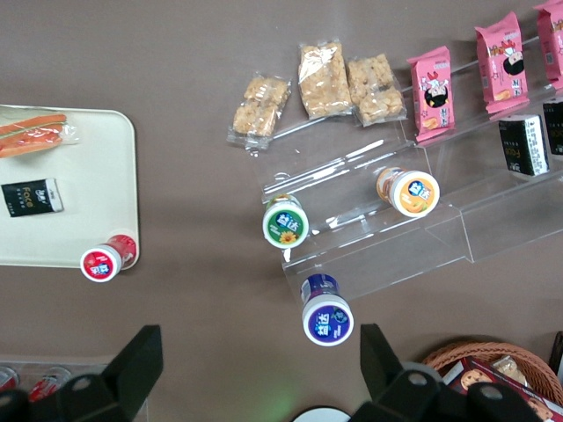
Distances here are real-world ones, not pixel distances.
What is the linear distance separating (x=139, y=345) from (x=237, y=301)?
50.7 centimetres

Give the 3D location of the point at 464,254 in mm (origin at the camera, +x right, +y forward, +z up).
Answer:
(313, 590, -75)

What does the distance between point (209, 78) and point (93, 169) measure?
0.800 ft

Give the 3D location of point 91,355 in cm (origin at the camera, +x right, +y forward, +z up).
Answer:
(-36.4, 62.9, -27.0)

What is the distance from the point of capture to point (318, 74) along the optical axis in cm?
50.8

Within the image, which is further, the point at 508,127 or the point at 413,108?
the point at 413,108

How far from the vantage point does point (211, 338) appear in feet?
2.048

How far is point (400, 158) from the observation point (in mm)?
558

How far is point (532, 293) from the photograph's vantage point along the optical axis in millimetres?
615

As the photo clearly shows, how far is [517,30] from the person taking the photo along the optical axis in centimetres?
46.1

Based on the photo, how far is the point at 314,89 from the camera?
1.677 feet

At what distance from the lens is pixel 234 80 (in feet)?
1.753

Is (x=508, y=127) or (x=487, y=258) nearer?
(x=508, y=127)

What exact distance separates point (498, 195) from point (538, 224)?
9.2 cm

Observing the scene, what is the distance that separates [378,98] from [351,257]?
0.267 metres

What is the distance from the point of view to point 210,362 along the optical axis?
0.635 metres

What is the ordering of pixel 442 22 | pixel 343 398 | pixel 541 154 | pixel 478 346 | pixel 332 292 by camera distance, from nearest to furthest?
pixel 332 292, pixel 541 154, pixel 442 22, pixel 478 346, pixel 343 398
